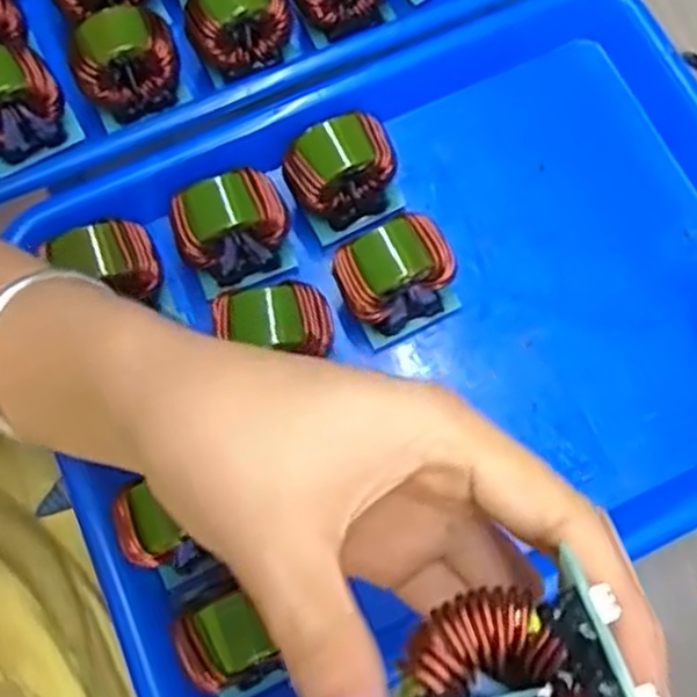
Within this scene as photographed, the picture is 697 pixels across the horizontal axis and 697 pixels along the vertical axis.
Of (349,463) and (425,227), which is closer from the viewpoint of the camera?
(349,463)

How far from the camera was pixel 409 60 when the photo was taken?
0.386 metres

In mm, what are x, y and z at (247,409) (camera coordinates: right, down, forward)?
(-24, 14, 195)

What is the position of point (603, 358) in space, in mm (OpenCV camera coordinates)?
(117, 5, 374)

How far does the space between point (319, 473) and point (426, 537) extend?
0.135ft

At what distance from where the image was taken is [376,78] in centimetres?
38.4

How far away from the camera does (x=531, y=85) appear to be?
0.400m

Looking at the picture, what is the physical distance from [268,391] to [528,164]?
24.7 cm

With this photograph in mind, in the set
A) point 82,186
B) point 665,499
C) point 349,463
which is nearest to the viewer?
point 349,463

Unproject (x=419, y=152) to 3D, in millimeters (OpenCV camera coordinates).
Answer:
(35, -98, 404)

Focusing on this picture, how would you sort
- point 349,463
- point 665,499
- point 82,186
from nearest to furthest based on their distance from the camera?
1. point 349,463
2. point 665,499
3. point 82,186

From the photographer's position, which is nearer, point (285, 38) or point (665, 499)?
point (665, 499)

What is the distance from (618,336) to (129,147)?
0.805 ft

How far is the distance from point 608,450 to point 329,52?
8.94 inches

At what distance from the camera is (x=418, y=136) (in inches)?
15.92

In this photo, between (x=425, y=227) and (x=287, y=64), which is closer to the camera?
(x=425, y=227)

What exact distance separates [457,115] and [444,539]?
25.7 cm

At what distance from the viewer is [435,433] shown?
184 mm

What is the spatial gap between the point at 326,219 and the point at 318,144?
0.039 meters

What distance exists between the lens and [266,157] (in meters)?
0.392

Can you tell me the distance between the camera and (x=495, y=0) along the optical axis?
0.398 meters

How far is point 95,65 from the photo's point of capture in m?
0.373

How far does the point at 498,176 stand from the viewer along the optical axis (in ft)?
1.308
